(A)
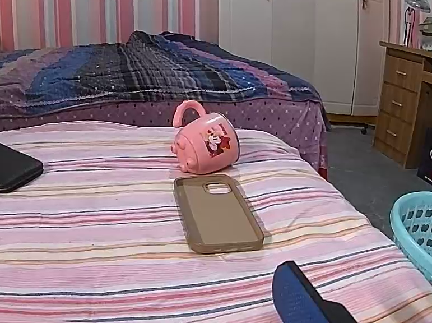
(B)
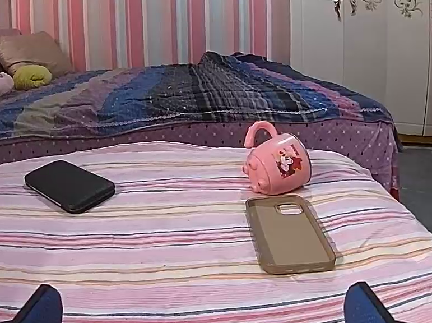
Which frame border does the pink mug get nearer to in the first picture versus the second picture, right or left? left
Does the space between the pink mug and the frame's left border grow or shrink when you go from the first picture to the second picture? grow
